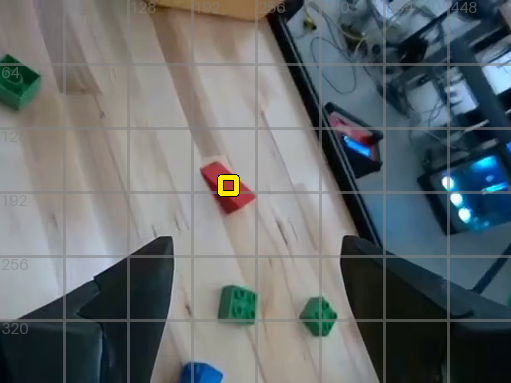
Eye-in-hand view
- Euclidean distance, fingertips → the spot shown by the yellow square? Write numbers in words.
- Two hundred eighty-one millimetres.
